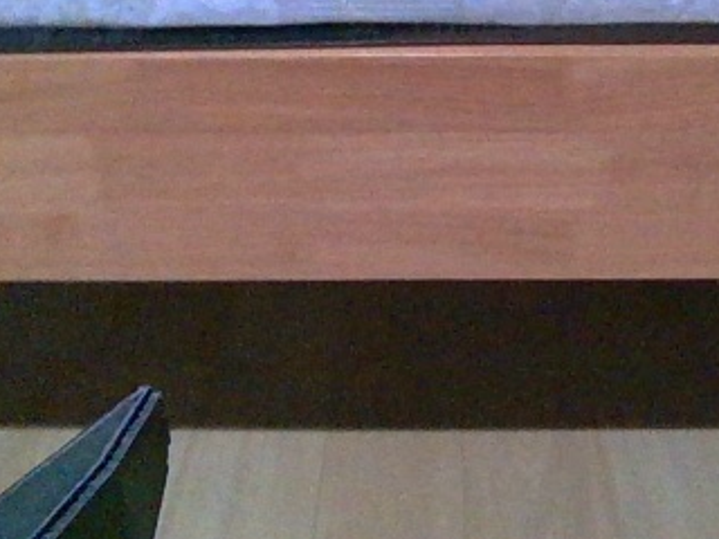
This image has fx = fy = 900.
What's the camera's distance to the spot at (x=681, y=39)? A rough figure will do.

It's 523 millimetres away.

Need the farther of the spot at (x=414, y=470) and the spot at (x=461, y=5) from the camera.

I'd go with the spot at (x=414, y=470).

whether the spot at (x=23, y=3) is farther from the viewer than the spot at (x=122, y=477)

Yes.

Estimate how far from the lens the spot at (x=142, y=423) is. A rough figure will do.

Estimated at 92 millimetres.

